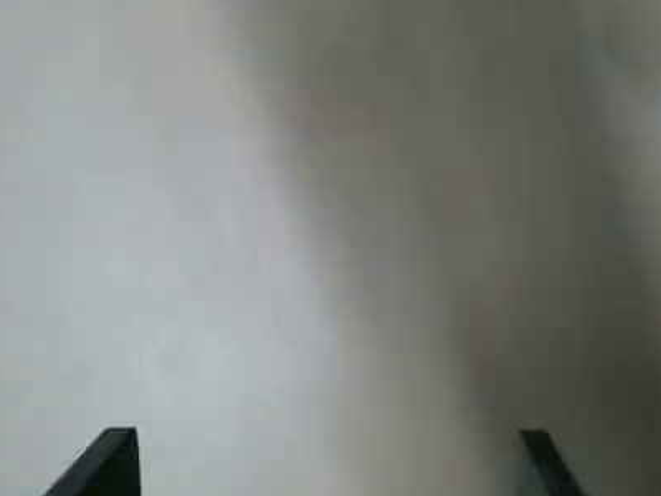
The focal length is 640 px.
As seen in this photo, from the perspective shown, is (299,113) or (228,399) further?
(228,399)

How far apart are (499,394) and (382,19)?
0.334 meters

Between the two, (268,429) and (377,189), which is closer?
(377,189)

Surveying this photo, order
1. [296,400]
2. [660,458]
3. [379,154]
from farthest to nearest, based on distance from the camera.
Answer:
[660,458]
[296,400]
[379,154]

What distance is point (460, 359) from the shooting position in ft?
1.813

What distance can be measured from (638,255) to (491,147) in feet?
0.554

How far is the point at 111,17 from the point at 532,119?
333 mm

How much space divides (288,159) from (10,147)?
0.203 metres

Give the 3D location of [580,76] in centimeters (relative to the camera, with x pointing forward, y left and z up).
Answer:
(50.9, -20.5, 14.0)

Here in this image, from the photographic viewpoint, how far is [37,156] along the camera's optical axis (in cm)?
48.2

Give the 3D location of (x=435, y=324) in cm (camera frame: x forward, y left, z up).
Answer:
(54.3, -9.0, -6.5)

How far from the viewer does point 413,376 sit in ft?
1.809

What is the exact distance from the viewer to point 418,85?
0.498 m

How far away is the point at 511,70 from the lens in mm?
503

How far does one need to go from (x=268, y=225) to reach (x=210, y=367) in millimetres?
127

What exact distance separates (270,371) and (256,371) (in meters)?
0.011

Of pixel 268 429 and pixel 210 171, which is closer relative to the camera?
pixel 210 171

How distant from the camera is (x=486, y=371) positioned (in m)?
0.558

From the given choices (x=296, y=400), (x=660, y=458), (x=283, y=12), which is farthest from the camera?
(x=660, y=458)

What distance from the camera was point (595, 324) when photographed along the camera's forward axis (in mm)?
560

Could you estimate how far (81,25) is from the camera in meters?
0.466

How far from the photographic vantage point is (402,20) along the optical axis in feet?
1.595

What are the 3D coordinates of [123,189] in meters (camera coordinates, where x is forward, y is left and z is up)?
(0.493, 0.156, 0.045)
